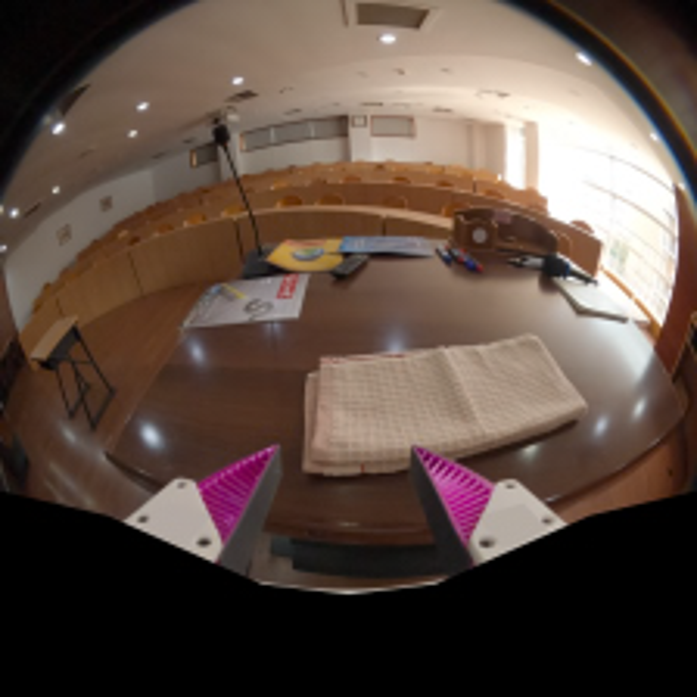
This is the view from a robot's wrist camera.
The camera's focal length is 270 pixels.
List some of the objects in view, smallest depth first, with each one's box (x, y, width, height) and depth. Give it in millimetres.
1. beige folded towel: [302, 336, 286, 140], 305 mm
2. white magazine: [184, 274, 124, 56], 577 mm
3. black microphone: [541, 255, 56, 28], 625 mm
4. black remote control: [330, 255, 40, 25], 670 mm
5. black microphone: [212, 118, 68, 159], 692 mm
6. pen: [445, 243, 16, 18], 729 mm
7. yellow book: [264, 240, 78, 31], 779 mm
8. blue booklet: [339, 236, 94, 19], 820 mm

